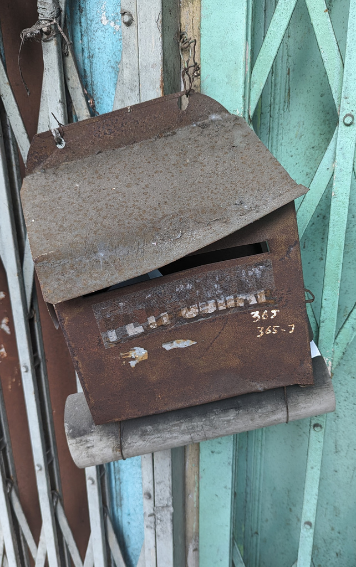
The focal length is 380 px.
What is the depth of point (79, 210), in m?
0.376
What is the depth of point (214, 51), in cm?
49.0
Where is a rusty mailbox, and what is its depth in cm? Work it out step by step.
Pixel: (178, 252)
Opposite edges: (110, 114), (226, 397)
Apparent size = sqrt((226 - 110)**2 + (397 - 114)**2) = 306 px
Physical size ~ 31.5 cm
Depth = focal length * physical size / apparent size = 380 * 31.5 / 306 = 39.1 cm
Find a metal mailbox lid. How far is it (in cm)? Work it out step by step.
Pixel: (144, 191)
Opposite edges: (28, 232), (267, 150)
Apparent size = sqrt((267 - 28)**2 + (232 - 150)**2) = 253 px
Physical size ~ 25.0 cm
Depth = focal length * physical size / apparent size = 380 * 25.0 / 253 = 37.5 cm
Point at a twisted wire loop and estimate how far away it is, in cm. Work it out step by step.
Pixel: (188, 62)
Opposite edges: (186, 31), (188, 95)
Apparent size = sqrt((188 - 186)**2 + (95 - 31)**2) = 64 px
Physical size ~ 8.3 cm
Depth = focal length * physical size / apparent size = 380 * 8.3 / 64 = 49.3 cm
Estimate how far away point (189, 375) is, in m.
0.420
